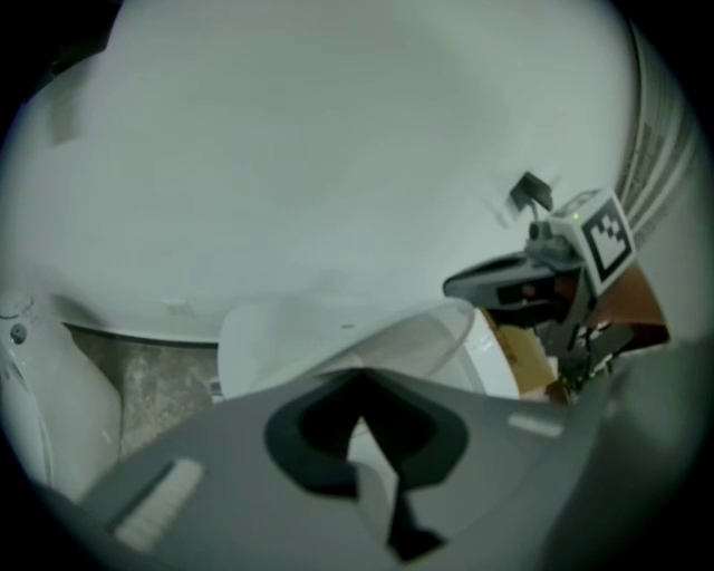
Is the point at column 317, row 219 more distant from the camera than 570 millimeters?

No

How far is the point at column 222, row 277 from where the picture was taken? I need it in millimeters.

361 millimeters

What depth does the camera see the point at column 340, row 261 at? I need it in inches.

17.6 inches

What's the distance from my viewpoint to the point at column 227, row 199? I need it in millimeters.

233 millimeters

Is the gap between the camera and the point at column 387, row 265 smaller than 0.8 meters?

Yes

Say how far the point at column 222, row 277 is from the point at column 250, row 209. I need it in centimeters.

21.3 centimeters

